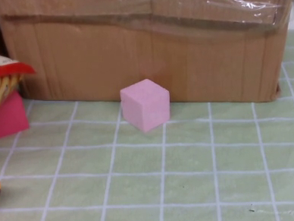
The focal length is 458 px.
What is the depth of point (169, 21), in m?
0.441
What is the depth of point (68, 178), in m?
0.421
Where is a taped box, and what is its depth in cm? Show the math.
Pixel: (146, 49)
Edges: (1, 33), (286, 33)
Size in pixels = 286 - 1 = 285 px
True size: about 27.9 cm
Distance = focal length * true size / size in pixels = 458 * 27.9 / 285 = 44.8 cm
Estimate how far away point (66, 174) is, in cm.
42.5
